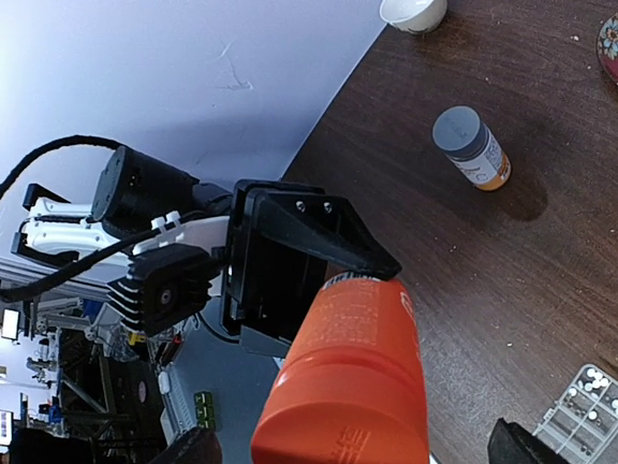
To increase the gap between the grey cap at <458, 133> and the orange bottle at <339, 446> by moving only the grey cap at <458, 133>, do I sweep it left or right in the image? right
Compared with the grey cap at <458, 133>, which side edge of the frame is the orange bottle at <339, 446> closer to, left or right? left
